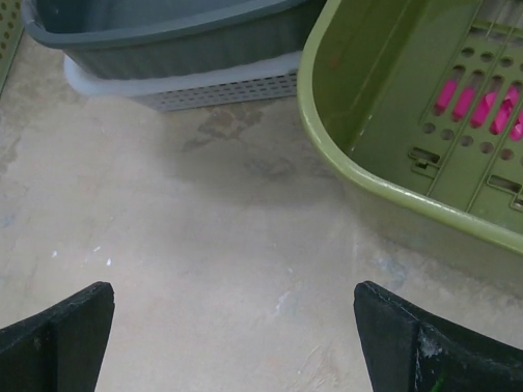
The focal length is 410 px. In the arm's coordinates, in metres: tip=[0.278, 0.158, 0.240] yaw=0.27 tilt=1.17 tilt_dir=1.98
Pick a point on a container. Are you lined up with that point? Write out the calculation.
Container: at (117, 34)
Where the gripper would land if lowered straight down: (310, 326)
Error right in the picture ≈ -0.091 m
Error up in the picture ≈ 0.174 m
Picture right, in the arm's axes = (cos(yaw), sin(yaw)) = (cos(0.27), sin(0.27)) = (0.964, 0.267)
Picture up, in the arm's axes = (-sin(yaw), cos(yaw)) = (-0.267, 0.964)
Move = error right * picture right + error up * picture up = -0.091 * (0.964, 0.267) + 0.174 * (-0.267, 0.964) = (-0.134, 0.143) m
Goal = tip + move = (0.278, 0.158) + (-0.134, 0.143) = (0.144, 0.301) m
Distance to move = sqrt((-0.134)^2 + 0.143^2) = 0.196 m
Lined up (within 0.02 m)? 0.196 >= 0.02, so no
